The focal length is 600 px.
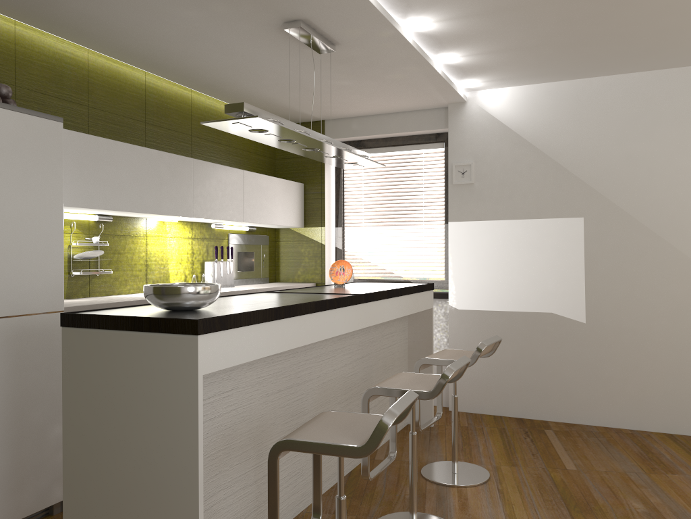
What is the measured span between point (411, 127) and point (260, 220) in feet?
5.30

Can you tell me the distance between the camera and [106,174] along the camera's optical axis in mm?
3607

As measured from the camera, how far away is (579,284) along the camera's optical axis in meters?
4.78

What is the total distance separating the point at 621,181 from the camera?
15.3 feet

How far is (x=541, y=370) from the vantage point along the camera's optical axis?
4.90 metres

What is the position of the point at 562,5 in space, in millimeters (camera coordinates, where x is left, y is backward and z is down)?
(-1220, -3366, -1425)

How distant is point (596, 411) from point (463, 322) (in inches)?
49.2

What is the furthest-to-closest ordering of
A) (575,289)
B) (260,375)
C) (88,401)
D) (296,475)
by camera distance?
(575,289) → (296,475) → (260,375) → (88,401)

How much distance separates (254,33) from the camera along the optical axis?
3537mm

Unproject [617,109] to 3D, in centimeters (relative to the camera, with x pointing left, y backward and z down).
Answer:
(-211, -466, -116)

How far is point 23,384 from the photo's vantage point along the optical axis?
2.95 meters

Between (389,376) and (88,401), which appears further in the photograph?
(389,376)

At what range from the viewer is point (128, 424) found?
2188 millimetres

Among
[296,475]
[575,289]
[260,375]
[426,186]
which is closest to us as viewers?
[260,375]

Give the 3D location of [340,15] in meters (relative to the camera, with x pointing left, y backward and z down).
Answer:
(0.03, -3.27, -1.33)

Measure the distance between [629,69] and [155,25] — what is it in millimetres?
3421

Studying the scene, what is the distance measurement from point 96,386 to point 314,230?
3.75 metres

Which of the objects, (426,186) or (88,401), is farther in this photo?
(426,186)

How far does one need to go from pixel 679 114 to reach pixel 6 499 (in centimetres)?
497

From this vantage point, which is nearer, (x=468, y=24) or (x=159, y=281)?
(x=468, y=24)

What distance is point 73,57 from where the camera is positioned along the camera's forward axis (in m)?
3.79

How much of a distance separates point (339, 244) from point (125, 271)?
7.53 ft

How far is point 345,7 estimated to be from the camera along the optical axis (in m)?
3.18
